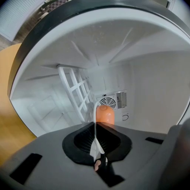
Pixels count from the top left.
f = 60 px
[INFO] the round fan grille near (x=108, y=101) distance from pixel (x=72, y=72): 20.7cm
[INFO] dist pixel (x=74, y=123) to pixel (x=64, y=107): 13.9cm
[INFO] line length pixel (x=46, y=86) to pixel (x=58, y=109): 13.4cm
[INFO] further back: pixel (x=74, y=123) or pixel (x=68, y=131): pixel (x=74, y=123)
